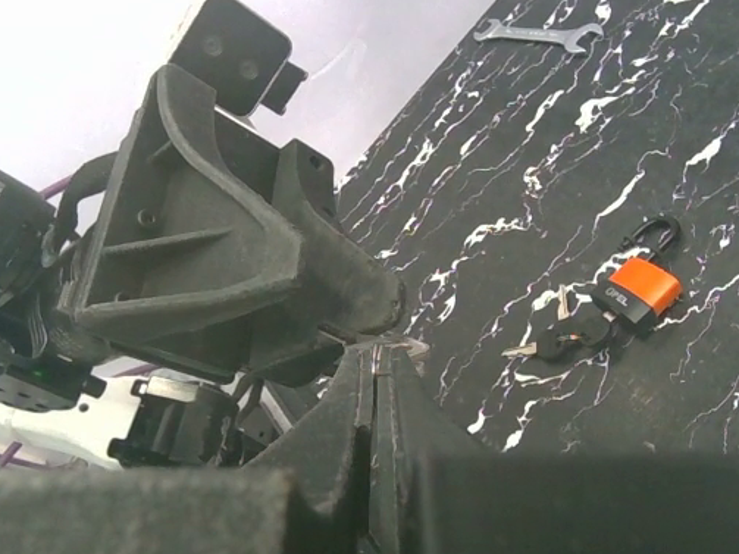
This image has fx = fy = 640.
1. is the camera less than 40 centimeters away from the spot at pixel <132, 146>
yep
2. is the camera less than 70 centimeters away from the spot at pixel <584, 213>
yep
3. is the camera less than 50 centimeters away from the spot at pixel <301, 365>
yep
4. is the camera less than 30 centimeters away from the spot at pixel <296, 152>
yep
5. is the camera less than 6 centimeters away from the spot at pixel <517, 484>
yep
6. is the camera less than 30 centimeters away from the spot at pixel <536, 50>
nope
